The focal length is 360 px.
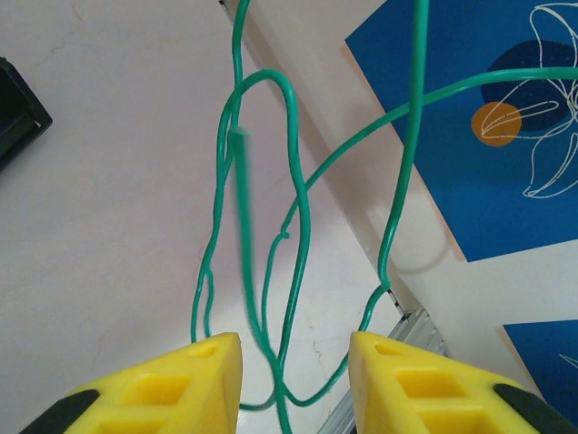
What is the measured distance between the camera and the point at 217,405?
2.70 inches

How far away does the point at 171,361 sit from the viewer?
76mm

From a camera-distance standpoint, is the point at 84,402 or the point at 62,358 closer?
the point at 84,402

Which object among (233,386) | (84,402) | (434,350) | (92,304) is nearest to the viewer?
(84,402)

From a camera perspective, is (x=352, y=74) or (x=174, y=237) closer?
(x=174, y=237)

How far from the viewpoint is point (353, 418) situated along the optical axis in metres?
0.488

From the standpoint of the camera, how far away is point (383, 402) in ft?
0.200

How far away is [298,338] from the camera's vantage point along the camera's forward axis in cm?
50.3

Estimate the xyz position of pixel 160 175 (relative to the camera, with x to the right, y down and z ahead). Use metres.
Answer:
(-0.163, -0.053, 0.452)

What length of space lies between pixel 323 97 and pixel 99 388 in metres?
0.631

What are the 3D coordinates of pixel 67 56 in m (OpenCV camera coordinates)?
(-0.267, -0.193, 0.427)

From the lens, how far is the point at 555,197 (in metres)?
0.476

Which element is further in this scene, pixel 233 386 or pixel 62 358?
pixel 62 358

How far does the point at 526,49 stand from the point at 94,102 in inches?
20.89

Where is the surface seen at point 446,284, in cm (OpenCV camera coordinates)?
(28.4, 12.1, 64.1)

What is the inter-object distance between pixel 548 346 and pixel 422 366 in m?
0.659

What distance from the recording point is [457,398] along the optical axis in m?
0.061

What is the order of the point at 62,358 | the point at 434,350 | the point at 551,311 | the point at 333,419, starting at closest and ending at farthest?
the point at 62,358 → the point at 333,419 → the point at 551,311 → the point at 434,350

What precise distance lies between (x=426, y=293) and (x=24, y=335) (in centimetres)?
61.8

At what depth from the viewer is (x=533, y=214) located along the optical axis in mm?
502

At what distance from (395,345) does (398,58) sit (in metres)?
0.539

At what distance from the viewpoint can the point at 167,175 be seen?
1.504 feet

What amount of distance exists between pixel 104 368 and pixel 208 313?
0.402ft
